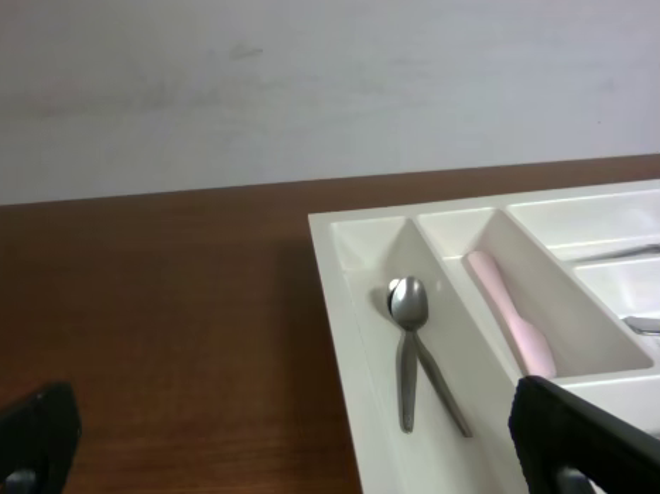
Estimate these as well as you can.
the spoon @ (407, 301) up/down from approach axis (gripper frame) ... down: 12.6cm
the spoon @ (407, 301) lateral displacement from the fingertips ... right: 8.6cm
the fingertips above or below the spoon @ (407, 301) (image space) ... below
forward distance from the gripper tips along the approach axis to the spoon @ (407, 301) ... 22.9cm
